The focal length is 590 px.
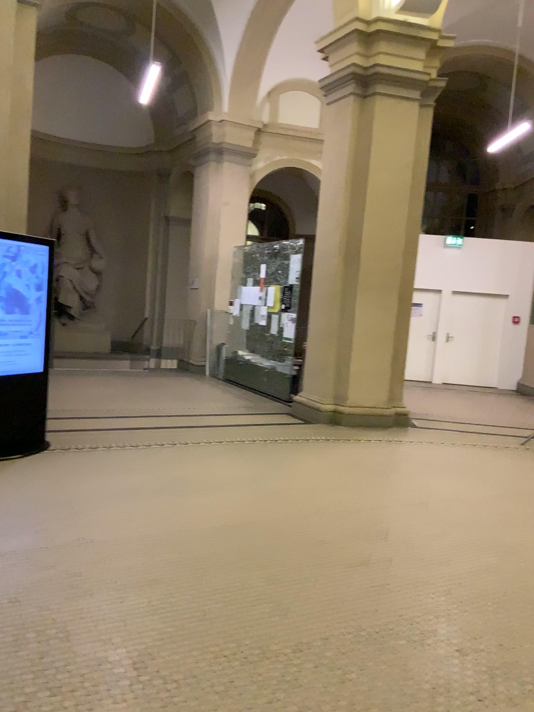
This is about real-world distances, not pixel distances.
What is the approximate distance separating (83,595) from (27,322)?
289 centimetres

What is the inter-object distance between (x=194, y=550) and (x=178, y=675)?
105 cm

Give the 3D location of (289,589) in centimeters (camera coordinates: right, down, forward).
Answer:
(11, 119, 290)

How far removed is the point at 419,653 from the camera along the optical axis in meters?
2.45

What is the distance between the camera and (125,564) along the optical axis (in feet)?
9.93

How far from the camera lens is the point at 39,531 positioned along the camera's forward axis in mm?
3357

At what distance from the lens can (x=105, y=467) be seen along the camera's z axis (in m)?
4.60

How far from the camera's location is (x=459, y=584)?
10.2 feet

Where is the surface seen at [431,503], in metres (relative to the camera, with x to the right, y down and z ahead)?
(1.22, 1.15, 4.35)

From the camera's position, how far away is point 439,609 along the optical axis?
283 cm

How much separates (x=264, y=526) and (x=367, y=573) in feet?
2.56

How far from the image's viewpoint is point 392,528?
3811 mm

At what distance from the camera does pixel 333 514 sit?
398 centimetres

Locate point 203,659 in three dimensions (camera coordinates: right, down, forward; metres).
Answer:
(-0.25, 1.22, 2.31)

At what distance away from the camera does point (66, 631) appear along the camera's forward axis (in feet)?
7.93
